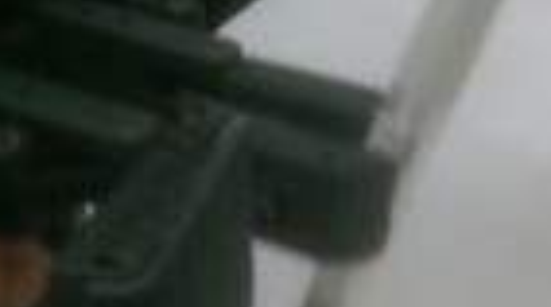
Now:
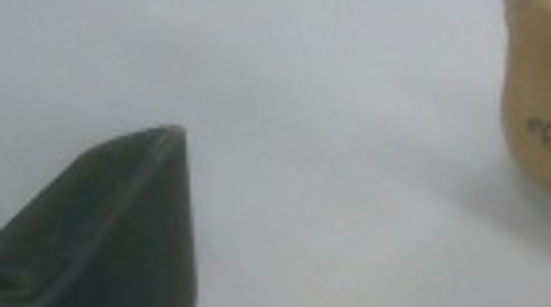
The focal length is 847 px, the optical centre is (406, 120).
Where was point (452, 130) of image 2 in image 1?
out of view
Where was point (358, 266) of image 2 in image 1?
out of view
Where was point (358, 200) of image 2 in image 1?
out of view
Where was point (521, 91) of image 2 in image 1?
out of view
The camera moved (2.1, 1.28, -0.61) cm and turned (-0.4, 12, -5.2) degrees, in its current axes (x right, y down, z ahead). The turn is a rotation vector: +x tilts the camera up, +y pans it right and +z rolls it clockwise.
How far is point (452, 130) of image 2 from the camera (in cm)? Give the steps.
Same point in image 1: out of view, so can't triangulate
Estimated depth ≈ 31.2 cm
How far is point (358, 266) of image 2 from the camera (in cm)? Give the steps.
Same point in image 1: out of view, so can't triangulate
Estimated depth ≈ 27.2 cm
